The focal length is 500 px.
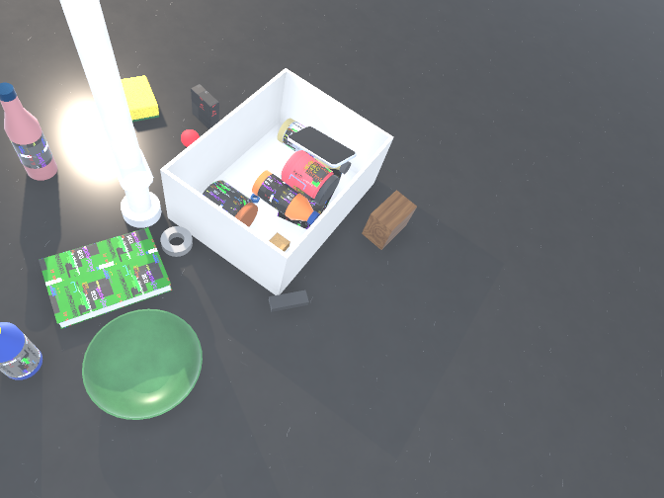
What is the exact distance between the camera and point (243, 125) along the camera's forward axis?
1.136m

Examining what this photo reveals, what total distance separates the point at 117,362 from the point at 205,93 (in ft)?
2.097

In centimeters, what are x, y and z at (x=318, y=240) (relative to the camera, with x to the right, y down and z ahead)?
(-2.9, -1.8, 108.0)

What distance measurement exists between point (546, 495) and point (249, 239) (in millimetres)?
750

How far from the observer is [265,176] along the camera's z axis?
1.063 metres

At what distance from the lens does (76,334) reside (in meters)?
0.947

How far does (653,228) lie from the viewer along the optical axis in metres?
1.374

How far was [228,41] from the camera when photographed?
1.417 metres

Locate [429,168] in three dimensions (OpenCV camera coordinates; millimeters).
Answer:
(256, -212, 1325)

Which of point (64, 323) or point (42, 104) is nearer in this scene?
point (64, 323)

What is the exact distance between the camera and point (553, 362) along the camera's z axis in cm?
111.0

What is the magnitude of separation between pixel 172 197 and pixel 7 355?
39.6 centimetres

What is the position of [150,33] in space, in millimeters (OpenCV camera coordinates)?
(-493, -587, 1375)

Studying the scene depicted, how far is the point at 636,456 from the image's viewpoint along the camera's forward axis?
3.401 feet

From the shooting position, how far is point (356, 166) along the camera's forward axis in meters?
1.247

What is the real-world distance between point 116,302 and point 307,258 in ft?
1.279

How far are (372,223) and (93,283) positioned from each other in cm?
58.3

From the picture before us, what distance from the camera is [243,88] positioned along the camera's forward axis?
4.395 ft

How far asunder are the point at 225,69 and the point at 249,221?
1.671ft

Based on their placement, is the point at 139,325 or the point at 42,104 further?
the point at 42,104
